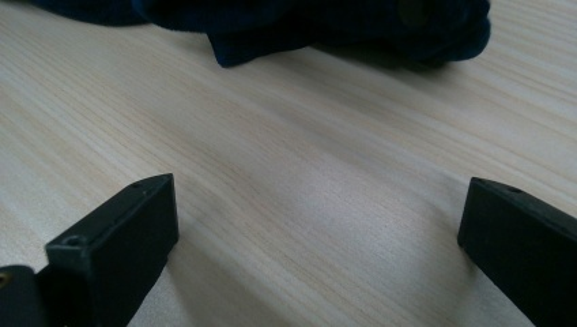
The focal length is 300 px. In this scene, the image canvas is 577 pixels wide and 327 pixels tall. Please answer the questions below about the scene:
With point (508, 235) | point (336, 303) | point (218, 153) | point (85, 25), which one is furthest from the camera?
point (85, 25)

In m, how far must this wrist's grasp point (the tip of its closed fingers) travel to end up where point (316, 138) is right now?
0.02

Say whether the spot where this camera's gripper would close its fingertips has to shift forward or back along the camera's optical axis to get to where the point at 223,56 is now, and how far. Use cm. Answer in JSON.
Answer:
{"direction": "forward", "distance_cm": 2.1}

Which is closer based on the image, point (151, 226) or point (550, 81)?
point (151, 226)

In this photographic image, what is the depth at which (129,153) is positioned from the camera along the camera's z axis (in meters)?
0.11

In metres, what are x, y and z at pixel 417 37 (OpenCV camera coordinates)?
(0.050, -0.049, 0.115)

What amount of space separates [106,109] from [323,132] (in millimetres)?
91

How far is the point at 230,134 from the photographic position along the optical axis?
4.63 inches

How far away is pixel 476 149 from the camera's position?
11.4cm

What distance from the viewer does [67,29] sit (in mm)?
146

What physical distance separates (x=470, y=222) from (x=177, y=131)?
105 mm

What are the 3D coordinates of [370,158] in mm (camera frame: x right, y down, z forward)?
(31, -2, 113)

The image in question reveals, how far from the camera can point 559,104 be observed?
12.4 cm

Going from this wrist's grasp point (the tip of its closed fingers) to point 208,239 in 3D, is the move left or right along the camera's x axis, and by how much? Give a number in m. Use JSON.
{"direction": "left", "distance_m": 0.035}

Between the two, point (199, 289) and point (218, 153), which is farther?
point (218, 153)

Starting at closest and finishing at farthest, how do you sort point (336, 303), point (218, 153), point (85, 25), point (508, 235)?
point (508, 235) → point (336, 303) → point (218, 153) → point (85, 25)

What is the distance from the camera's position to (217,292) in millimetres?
92

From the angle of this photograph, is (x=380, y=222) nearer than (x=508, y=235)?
No

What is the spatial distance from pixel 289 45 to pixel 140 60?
0.226 feet

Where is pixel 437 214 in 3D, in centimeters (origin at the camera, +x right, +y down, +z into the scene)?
(5.2, 1.8, 10.3)

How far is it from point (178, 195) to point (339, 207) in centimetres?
5.7

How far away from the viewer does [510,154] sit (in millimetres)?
113

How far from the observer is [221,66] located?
134mm

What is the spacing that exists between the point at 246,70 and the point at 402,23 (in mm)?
66

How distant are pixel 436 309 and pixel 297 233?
4.8 centimetres

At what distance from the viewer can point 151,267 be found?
0.228ft

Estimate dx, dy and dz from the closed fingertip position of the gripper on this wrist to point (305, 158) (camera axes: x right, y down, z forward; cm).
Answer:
(-0.2, -0.8, 0.0)
